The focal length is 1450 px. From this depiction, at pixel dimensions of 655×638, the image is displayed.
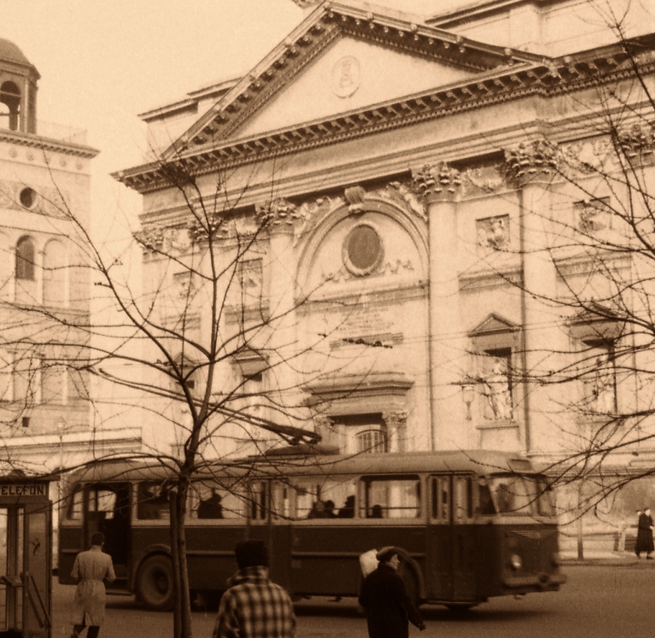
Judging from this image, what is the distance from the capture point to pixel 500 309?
43.0 meters

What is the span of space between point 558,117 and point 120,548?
2041 cm

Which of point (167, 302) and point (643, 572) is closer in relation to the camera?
point (643, 572)

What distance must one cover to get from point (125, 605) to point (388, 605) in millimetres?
14429

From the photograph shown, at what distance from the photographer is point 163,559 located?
87.1ft

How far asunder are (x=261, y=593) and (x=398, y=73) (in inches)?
1511

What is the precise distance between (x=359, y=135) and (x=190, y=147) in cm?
724

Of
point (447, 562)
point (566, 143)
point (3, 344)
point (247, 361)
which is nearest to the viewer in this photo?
point (3, 344)

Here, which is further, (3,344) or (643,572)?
(643,572)

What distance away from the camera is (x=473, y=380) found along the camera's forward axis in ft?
126

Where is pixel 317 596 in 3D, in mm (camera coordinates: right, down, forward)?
(-186, 5049, 26369)

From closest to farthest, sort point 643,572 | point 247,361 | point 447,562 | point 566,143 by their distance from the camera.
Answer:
point 447,562 → point 643,572 → point 566,143 → point 247,361

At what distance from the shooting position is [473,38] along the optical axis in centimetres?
4422

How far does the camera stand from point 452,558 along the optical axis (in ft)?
77.3

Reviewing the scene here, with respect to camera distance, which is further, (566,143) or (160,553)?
(566,143)

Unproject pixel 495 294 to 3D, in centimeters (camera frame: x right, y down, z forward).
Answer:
(497, -73, 4308)

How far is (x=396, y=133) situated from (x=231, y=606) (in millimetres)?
37887

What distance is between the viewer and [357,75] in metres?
47.0

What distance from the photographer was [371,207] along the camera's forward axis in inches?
1837

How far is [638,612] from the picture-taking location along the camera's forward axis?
75.9ft

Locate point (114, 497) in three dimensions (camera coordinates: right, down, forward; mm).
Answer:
(-4124, 3448, 27940)

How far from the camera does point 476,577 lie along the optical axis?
2327 centimetres

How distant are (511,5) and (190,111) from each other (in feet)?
50.7
